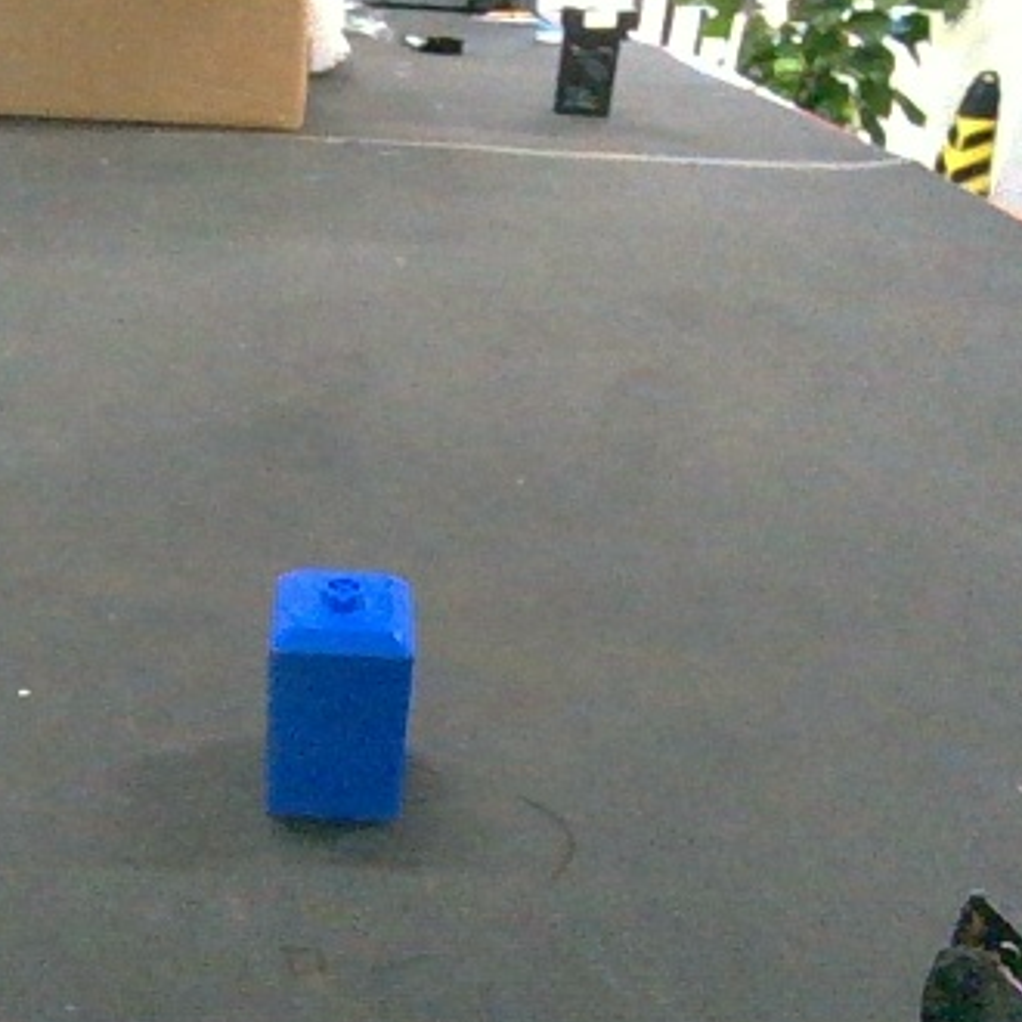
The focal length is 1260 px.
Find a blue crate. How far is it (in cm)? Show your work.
Pixel: (342, 627)
Edges: (336, 818), (344, 570)
Size in pixels = √((344 − 336)² + (818 − 570)²) = 248 px
True size ≈ 8.2 cm
Distance from the camera = focal length × true size ÷ size in pixels = 1260 × 8.2 ÷ 248 = 41.7 cm
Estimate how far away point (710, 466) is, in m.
0.692
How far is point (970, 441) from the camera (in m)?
0.745
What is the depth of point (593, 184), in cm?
130.3
